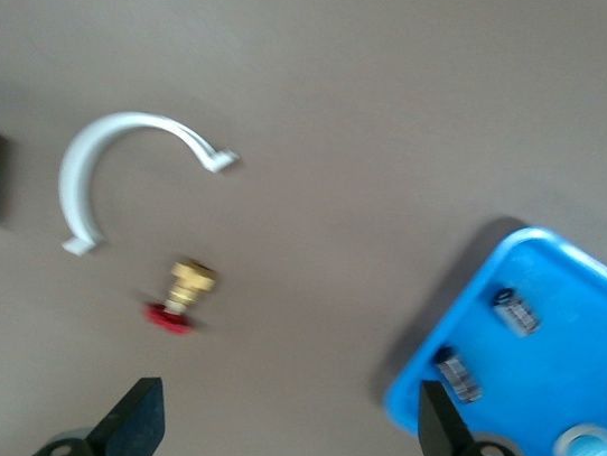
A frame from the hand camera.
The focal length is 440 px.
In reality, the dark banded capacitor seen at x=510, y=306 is 30mm wide.
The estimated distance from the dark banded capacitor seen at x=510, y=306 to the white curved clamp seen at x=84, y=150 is 461mm.
